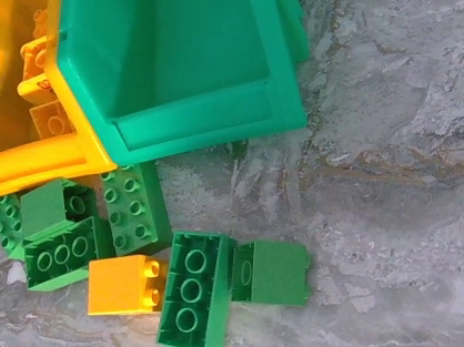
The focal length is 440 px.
If a sheet were pulled sideways across the picture so it covered the yellow brick at (120, 286) before the long green brick at (198, 289), which side would it come from, left or right?
1. right
2. left
Answer: 2
From the camera's view, does putting your hand on the left side of the yellow brick at (120, 286) and pushing move the yellow brick at (120, 286) toward the long green brick at (198, 289)?
1. yes
2. no
Answer: 1
